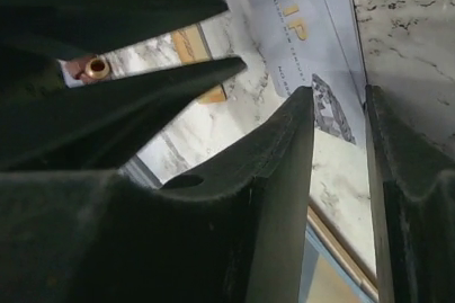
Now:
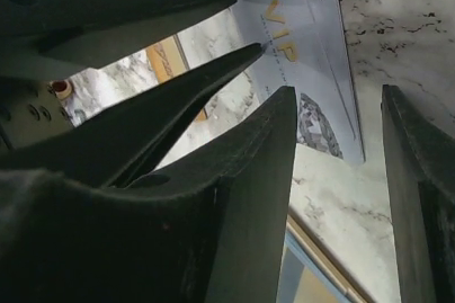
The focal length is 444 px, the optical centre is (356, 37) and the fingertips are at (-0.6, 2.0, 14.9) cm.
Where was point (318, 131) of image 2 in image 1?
[330, 114]
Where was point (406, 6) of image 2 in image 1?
out of view
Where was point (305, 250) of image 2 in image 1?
[321, 238]
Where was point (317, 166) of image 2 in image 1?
[330, 151]
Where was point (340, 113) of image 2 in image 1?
[352, 95]
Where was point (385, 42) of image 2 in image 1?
[397, 18]
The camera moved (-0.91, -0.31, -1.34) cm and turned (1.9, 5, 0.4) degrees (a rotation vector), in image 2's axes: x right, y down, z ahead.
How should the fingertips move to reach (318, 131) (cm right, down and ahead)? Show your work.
In image 1: (330, 114)
Lens distortion: small
Corrected for the turn = (330, 114) rotated by (-1.9, -5, -0.4) degrees = (291, 130)
Parallax in x = 291 - 318 = -27 px
Pixels from centre = 291 - 356 = -65 px
Depth = (focal length * move right - pixels from centre * move ahead) / parallax = (444 * (-0.91) - (-65) * (-1.34)) / (-27) = (-404.04 - 87.1) / (-27) = -491.14 / (-27) = 18.2 cm
Right of the camera = (x - centre x) * depth / focal length = (318 - 356) * 18.2 / 444 = -1.6 cm
Down from the camera = (y - centre y) * depth / focal length = (131 - 37) * 18.2 / 444 = 3.9 cm
Offset = (right, down, depth) - fingertips = (-1.6, 3.9, 18.2) - (-0.6, 2.0, 14.9) = (-1.0, 1.9, 3.3) cm
Between the fingers? no
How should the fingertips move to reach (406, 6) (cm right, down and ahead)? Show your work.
In image 1: out of view, so can't triangulate
Depth: about 13.7 cm
Right of the camera = (x - centre x) * depth / focal length = (406 - 356) * 13.7 / 444 = 1.5 cm
Down from the camera = (y - centre y) * depth / focal length = (6 - 37) * 13.7 / 444 = -1.0 cm
Offset = (right, down, depth) - fingertips = (1.5, -1.0, 13.7) - (-0.6, 2.0, 14.9) = (2.1, -3.0, -1.2) cm
Between the fingers? no
